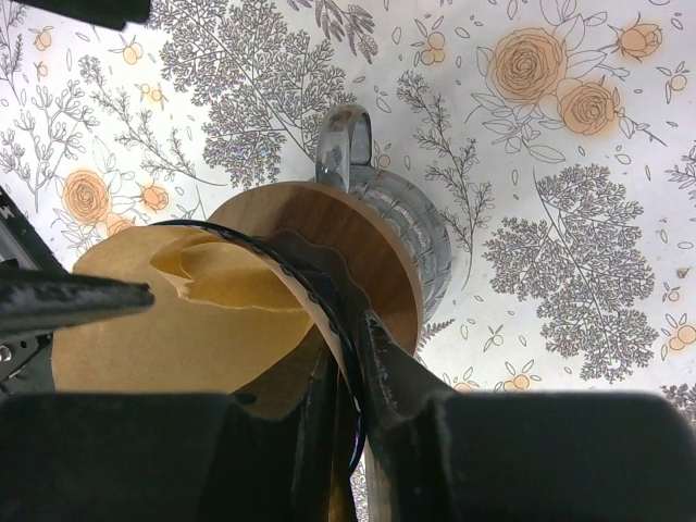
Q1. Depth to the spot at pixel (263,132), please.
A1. ~0.270 m.

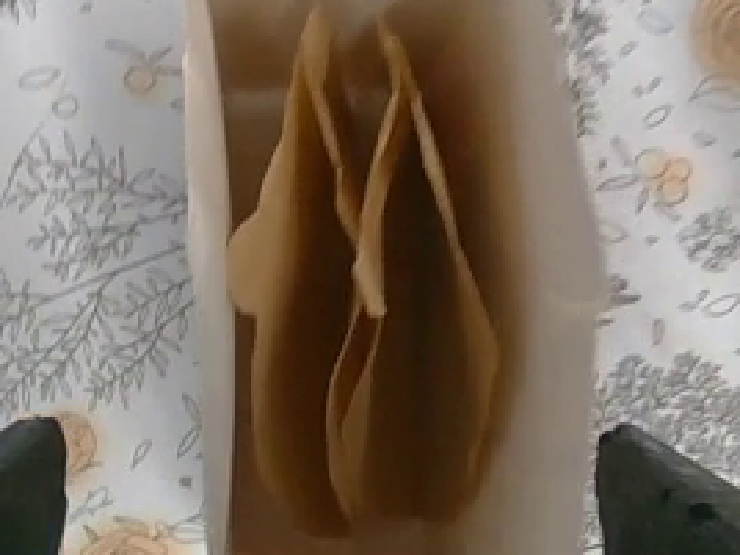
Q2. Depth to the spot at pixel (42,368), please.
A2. ~0.298 m.

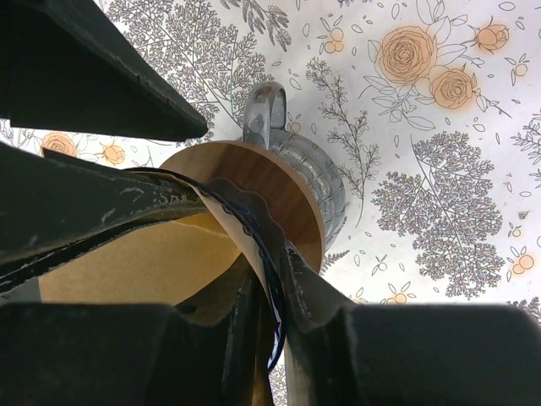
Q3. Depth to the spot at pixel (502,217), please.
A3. ~0.245 m.

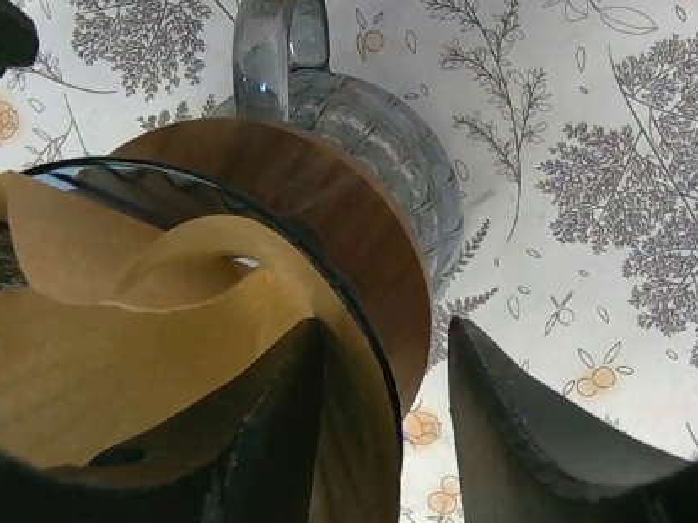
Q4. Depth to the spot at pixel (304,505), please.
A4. ~0.112 m.

